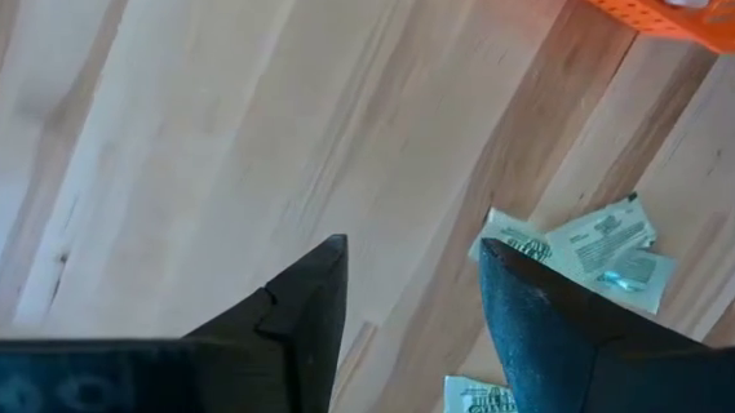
Need the vertical delta between the gripper's pointing axis and the packet at <463, 391> in tool coordinates.
A: up: 16.2 cm B: down: 16.2 cm
B: down: 16.2 cm

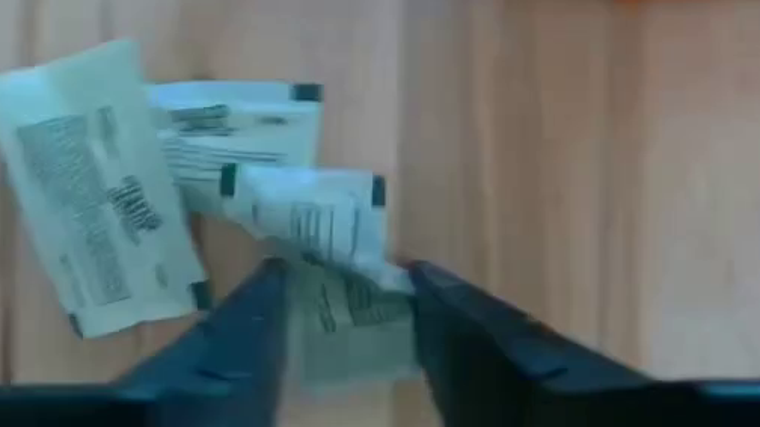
Need the vertical delta between the gripper's pointing axis and the packet at <74, 132> in tool coordinates.
A: down: 3.2 cm B: up: 3.2 cm
B: up: 3.2 cm

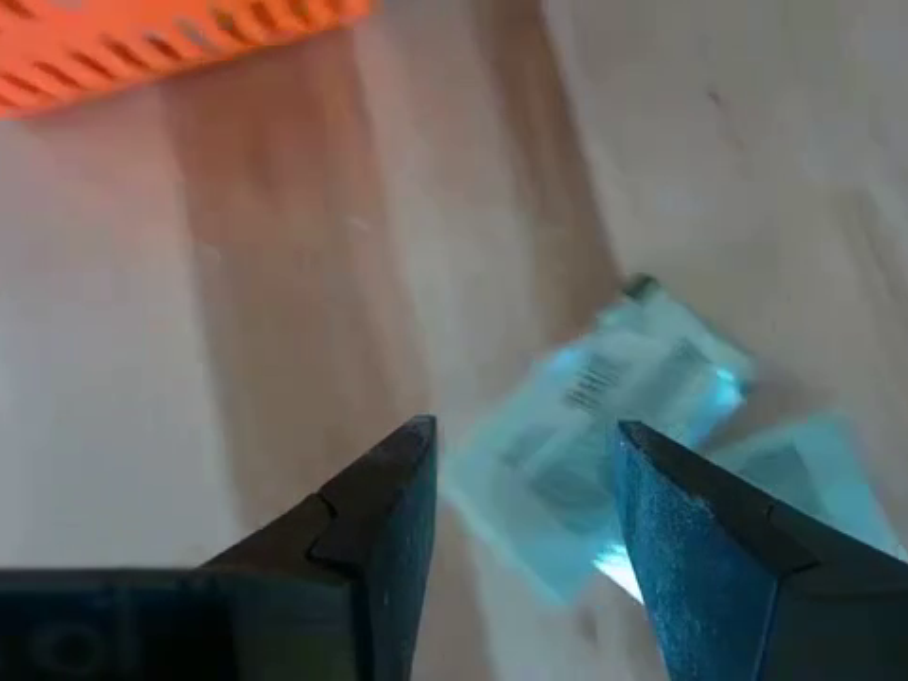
Need the vertical delta between the gripper's pointing axis and the orange bin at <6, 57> in tool coordinates.
A: up: 6.7 cm B: down: 6.7 cm
A: up: 6.7 cm

